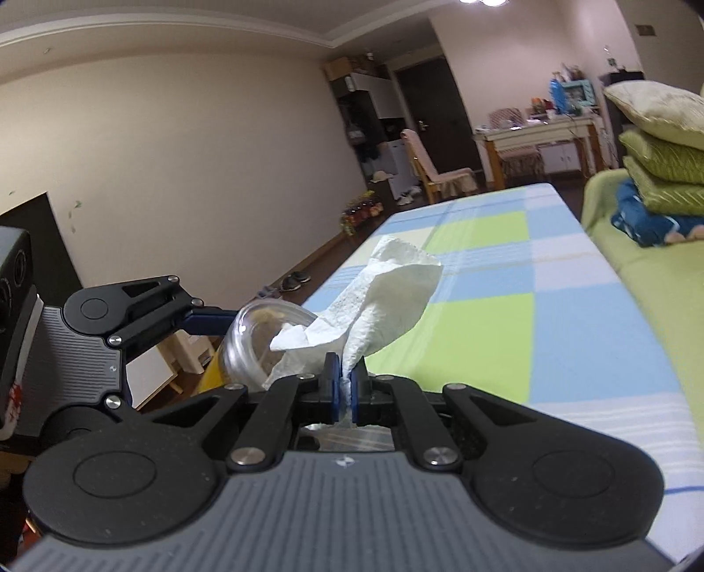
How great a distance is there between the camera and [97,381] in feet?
0.364

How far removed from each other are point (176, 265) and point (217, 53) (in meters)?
2.243

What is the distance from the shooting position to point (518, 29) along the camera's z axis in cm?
269.5

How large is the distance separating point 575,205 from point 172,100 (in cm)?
352.3

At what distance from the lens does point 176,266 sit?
223.0 centimetres

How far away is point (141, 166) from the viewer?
2010 mm

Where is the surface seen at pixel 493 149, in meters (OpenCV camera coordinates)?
(1.237, -1.098, 2.333)

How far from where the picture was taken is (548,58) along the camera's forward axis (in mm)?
2696

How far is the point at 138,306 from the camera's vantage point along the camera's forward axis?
15.7 cm

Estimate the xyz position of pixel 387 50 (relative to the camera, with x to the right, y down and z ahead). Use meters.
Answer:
(0.748, -3.768, 4.317)

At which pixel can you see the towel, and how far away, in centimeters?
(386, 299), 14.4 centimeters

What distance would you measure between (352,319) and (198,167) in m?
2.754

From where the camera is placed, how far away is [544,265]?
0.340 metres

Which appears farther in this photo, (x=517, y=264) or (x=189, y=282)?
(x=189, y=282)

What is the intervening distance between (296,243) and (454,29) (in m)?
3.434

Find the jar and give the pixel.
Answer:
(251, 347)

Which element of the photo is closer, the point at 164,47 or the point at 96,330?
the point at 96,330

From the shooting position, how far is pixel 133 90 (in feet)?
6.250

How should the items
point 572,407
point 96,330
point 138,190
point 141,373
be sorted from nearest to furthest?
point 96,330
point 572,407
point 141,373
point 138,190
